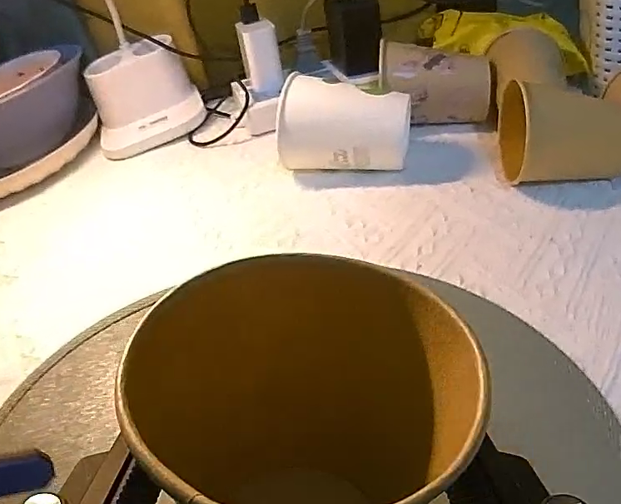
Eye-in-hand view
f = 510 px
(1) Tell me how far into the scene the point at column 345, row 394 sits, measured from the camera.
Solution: Estimated at 13.4 cm.
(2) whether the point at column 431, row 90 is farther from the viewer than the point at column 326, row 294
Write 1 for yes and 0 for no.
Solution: 1
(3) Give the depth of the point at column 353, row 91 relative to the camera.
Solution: The depth is 33.1 cm.
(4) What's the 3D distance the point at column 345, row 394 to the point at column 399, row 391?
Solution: Around 1.7 cm, point to point.
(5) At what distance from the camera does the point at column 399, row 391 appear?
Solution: 12.3 cm from the camera.
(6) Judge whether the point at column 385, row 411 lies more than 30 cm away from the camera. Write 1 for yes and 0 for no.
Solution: 0
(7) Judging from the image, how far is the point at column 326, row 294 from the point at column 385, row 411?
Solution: About 3.5 cm apart.
